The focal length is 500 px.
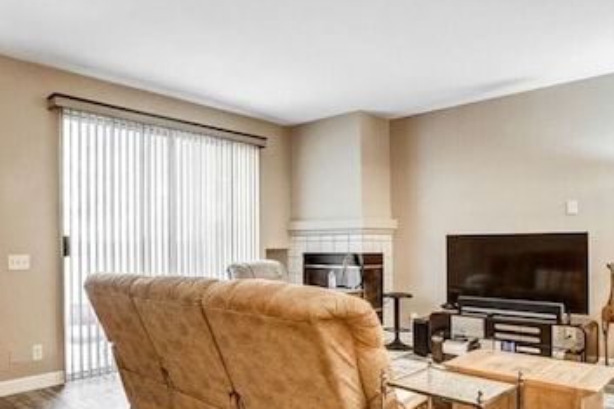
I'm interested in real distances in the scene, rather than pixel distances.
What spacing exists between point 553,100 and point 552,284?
5.61 ft

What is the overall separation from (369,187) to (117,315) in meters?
3.66

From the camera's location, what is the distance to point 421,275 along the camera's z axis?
5862mm

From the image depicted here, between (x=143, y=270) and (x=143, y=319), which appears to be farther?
(x=143, y=270)

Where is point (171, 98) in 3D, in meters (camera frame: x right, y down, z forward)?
(-1.37, -1.05, 4.96)

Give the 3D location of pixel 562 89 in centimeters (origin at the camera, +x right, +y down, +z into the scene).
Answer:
(229, -103, 509)

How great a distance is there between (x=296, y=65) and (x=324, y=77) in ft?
1.39

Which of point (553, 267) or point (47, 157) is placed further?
point (553, 267)

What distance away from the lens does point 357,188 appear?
573 cm

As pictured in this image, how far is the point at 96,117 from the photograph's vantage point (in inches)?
167

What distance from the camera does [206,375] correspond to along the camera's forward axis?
7.65ft

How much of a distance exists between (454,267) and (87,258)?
3.62 m

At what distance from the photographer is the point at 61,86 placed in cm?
407

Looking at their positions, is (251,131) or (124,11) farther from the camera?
(251,131)

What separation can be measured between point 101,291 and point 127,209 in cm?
183

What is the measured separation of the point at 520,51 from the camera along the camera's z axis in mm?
4208

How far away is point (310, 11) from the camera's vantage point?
11.0 ft

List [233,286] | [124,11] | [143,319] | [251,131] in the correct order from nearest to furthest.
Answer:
[233,286] < [143,319] < [124,11] < [251,131]

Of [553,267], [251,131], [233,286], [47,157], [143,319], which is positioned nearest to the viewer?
[233,286]

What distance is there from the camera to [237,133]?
559 centimetres

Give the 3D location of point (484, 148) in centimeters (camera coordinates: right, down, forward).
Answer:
(176, -55, 552)

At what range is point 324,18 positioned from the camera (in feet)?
11.4

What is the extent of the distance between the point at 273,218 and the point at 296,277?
2.64 feet
